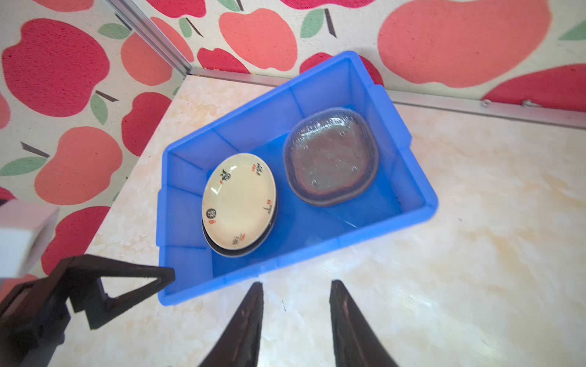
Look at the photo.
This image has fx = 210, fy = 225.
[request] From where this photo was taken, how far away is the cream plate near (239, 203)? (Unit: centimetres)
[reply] Approx. 38 centimetres
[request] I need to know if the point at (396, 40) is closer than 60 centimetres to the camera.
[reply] Yes
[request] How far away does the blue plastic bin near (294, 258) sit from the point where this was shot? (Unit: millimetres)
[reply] Approx. 233 millimetres
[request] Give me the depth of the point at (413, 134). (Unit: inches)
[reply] Approx. 13 inches
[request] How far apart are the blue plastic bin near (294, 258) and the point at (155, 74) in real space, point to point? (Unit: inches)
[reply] Approx. 26 inches
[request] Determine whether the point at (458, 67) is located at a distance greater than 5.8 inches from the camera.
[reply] Yes
